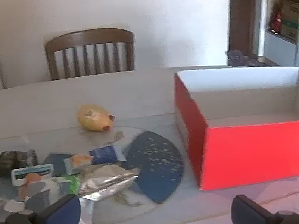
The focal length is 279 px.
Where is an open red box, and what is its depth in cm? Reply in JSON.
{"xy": [264, 151], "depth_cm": 36.6}
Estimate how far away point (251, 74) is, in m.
0.530
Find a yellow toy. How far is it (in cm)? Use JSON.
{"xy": [94, 118], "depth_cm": 51.7}
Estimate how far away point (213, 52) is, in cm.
154.3
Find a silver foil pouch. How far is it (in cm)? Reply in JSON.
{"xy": [107, 183], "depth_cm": 35.9}
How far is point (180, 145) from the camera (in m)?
0.500
